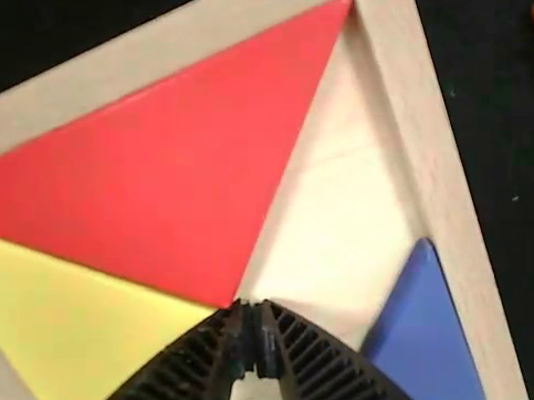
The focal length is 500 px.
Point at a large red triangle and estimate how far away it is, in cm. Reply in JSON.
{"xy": [157, 177], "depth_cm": 11.0}
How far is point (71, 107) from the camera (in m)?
0.105
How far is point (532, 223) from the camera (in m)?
0.127
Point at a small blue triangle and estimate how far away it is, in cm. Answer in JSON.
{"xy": [429, 335], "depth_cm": 13.0}
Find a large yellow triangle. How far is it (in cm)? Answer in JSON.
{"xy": [62, 322], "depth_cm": 12.0}
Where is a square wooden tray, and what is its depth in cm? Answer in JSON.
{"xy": [432, 177], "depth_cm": 11.6}
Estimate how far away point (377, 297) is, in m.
0.130
